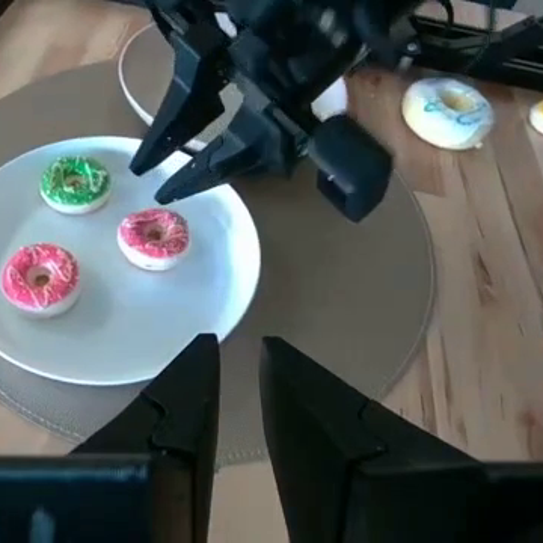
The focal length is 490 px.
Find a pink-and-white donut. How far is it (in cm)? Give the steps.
Location: (41, 270)
Endpoints: (0, 280), (79, 280)
Size in pixels = 79 - 0 = 79 px
Physical size ≈ 4.7 cm
Depth = focal length * physical size / size in pixels = 490 * 4.7 / 79 = 29.2 cm
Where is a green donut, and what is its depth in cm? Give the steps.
Location: (74, 183)
Endpoints: (41, 181), (109, 181)
Size in pixels = 109 - 41 = 68 px
Physical size ≈ 4.8 cm
Depth = focal length * physical size / size in pixels = 490 * 4.8 / 68 = 34.6 cm
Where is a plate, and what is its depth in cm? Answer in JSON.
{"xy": [142, 311], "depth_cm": 32.1}
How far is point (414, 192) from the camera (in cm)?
42.8
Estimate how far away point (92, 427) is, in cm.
27.7
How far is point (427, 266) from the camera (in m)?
0.379
